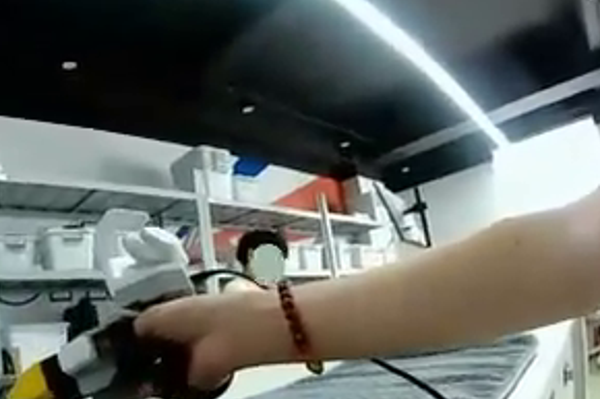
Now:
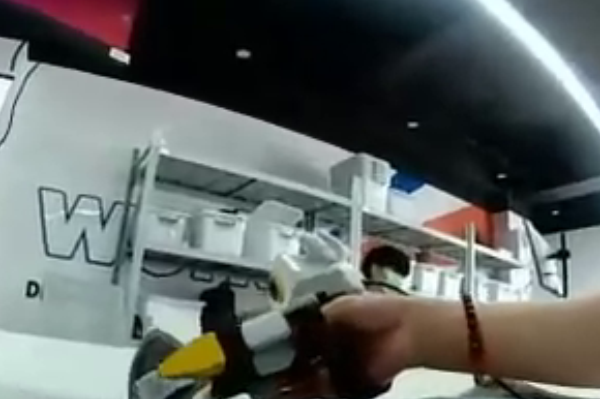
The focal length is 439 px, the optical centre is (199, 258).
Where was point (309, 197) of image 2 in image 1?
[153, 198]
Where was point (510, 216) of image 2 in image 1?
[360, 180]
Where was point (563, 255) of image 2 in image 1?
[420, 208]
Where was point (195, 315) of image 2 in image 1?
[61, 337]
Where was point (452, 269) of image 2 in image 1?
[309, 242]
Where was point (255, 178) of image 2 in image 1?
[95, 189]
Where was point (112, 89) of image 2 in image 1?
out of view
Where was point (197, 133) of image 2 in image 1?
[33, 153]
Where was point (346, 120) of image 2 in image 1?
[179, 116]
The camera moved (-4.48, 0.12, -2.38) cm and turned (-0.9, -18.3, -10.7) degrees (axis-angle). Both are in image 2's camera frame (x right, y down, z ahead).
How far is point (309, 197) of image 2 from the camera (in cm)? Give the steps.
Match in image 1: (153, 198)
Lens distortion: small
Corrected for the turn = (153, 198) rotated by (0.9, 18.3, 10.7) degrees = (307, 195)
Disparity in x = 307 - 309 = -2 px, too small to triangulate
Estimated depth ~ 303.8 cm
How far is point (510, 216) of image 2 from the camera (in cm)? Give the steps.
Match in image 1: (360, 180)
Lens distortion: too large to triangulate
Estimated depth ~ 414.4 cm
